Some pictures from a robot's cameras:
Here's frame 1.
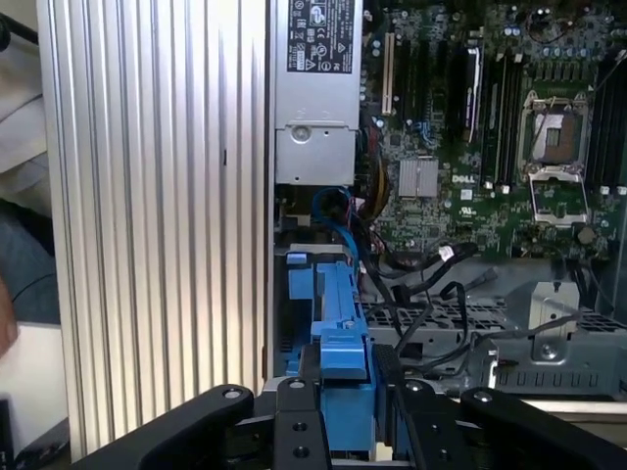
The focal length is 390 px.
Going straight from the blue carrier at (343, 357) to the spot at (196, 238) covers 387 mm.
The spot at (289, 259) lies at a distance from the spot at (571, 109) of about 372 mm.
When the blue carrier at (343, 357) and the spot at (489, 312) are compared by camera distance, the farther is the spot at (489, 312).
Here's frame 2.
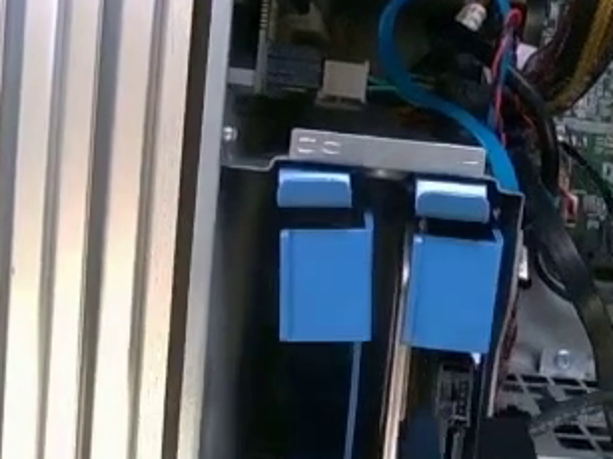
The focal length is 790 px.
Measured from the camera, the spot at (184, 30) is 337 mm away.
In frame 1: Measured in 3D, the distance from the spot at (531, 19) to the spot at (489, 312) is 330 mm.
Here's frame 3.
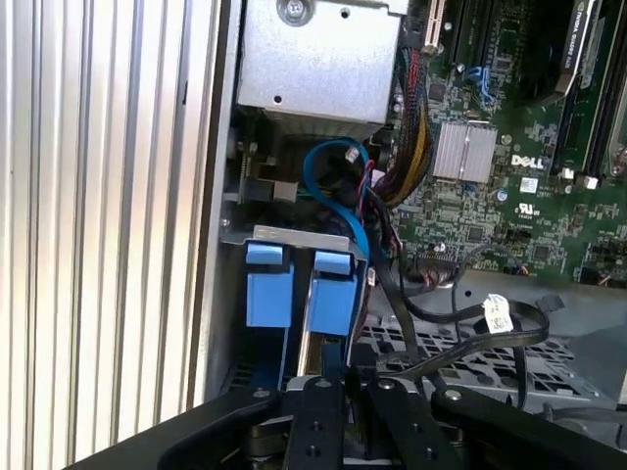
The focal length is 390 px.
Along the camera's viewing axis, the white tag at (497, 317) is 209 mm out.
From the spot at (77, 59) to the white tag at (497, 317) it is 367 mm.
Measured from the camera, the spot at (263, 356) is 301 mm away.
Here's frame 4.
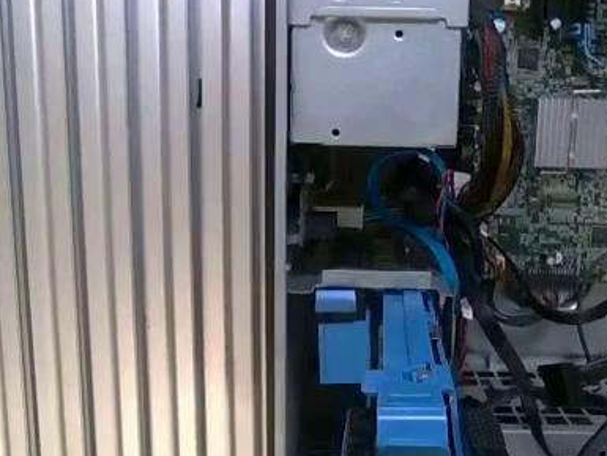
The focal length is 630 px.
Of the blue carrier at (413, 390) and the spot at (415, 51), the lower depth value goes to the blue carrier at (413, 390).
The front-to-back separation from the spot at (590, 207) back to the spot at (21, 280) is 76 mm.
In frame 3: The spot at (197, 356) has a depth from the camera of 175 mm.
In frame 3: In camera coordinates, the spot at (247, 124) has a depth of 185 mm.
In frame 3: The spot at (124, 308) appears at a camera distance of 352 mm.
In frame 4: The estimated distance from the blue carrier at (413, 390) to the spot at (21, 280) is 360 mm.
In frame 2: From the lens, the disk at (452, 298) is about 180 mm away.
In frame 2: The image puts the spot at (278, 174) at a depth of 183 mm.
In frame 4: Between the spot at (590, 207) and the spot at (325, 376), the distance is 213 mm.
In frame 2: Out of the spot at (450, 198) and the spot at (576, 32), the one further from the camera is the spot at (576, 32).
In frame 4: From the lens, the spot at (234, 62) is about 404 mm away.
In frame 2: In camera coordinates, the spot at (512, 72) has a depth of 226 mm.
